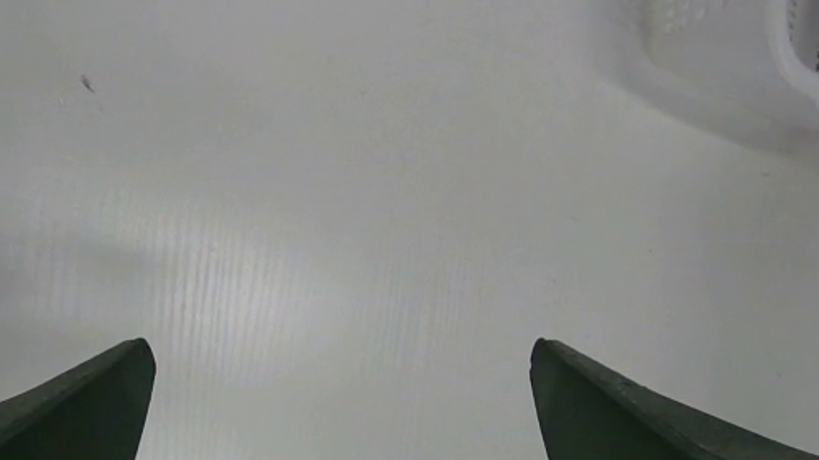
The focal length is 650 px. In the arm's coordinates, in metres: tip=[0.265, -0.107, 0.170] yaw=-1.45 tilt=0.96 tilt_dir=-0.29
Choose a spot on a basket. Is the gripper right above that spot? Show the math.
Basket: at (757, 10)
Going straight down, the gripper lands at: (150, 306)
Error right in the image ≈ 0.309 m
Error up in the image ≈ 0.158 m
Image right, in the arm's axes = (cos(yaw), sin(yaw)) = (cos(-1.45), sin(-1.45)) = (0.121, -0.993)
Image up, in the arm's axes = (-sin(yaw), cos(yaw)) = (0.993, 0.121)
Move = error right × image right + error up × image up = 0.309 × (0.121, -0.993) + 0.158 × (0.993, 0.121) = (0.194, -0.288) m
Target = tip + move = (0.265, -0.107) + (0.194, -0.288) = (0.459, -0.395) m
Distance to move = √(0.194² + (-0.288)²) = 0.347 m
Lined up (within 0.02 m)? 0.347 ≥ 0.02, so no
